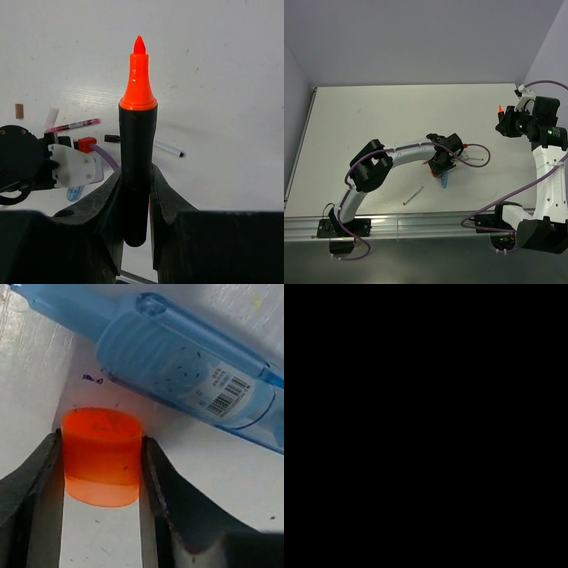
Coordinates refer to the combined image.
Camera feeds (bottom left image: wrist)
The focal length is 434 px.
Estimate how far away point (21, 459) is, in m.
0.16
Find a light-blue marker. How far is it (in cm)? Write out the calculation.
Pixel: (197, 375)
Opposite edges: (152, 396), (193, 314)
Size in pixels = sqrt((193 - 152)**2 + (396 - 314)**2) = 92 px
True size ~ 2.5 cm
Depth = focal length * true size / size in pixels = 434 * 2.5 / 92 = 11.8 cm
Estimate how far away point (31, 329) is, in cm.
12.4
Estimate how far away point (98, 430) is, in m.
0.13
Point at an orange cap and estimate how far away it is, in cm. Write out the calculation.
Pixel: (101, 472)
Opposite edges: (101, 408), (101, 506)
Size in pixels = 506 - 408 = 98 px
True size ~ 3.3 cm
Depth = focal length * true size / size in pixels = 434 * 3.3 / 98 = 14.6 cm
